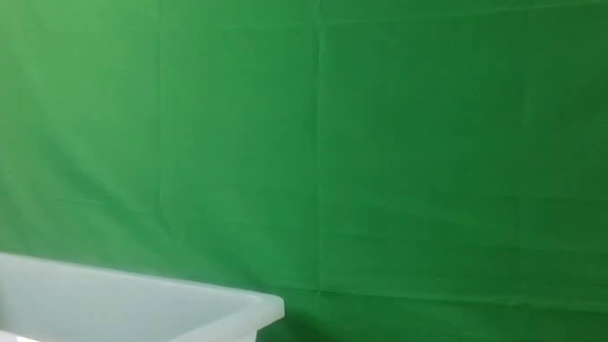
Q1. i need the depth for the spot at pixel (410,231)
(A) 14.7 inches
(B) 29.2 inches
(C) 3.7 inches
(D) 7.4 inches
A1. B

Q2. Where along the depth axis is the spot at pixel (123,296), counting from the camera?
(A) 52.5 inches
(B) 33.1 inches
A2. B

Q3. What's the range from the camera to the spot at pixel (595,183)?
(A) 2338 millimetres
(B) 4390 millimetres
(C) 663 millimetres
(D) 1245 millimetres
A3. C

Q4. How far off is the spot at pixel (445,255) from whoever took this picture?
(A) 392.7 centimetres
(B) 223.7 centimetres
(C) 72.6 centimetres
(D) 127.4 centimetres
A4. C

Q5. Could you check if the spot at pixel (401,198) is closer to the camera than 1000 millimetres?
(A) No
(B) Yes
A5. B

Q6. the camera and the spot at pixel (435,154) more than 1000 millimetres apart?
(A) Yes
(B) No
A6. B

